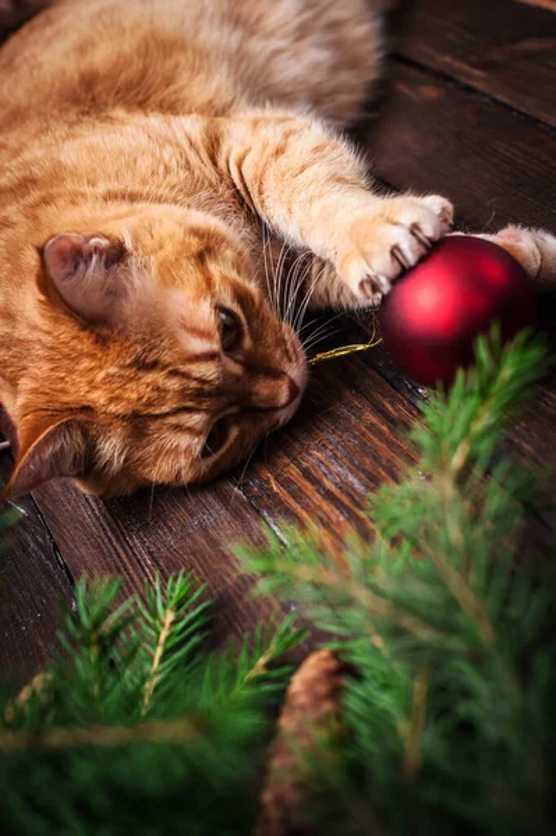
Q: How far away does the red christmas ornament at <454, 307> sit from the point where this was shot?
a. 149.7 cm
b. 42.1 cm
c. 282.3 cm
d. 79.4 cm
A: b.
